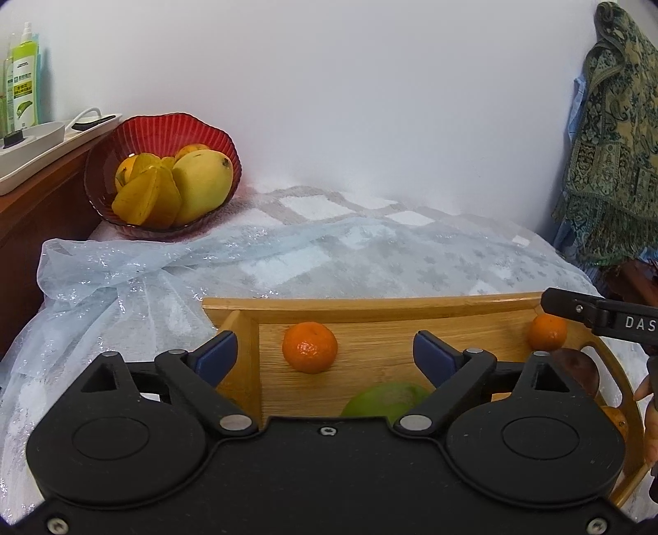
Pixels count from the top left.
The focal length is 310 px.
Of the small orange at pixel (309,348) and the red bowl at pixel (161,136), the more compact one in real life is the small orange.
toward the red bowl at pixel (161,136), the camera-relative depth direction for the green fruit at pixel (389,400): farther
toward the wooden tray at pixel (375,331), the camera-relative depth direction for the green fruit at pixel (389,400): farther
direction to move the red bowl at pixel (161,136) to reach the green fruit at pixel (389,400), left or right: right
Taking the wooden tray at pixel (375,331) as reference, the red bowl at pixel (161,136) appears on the left side in the photo.
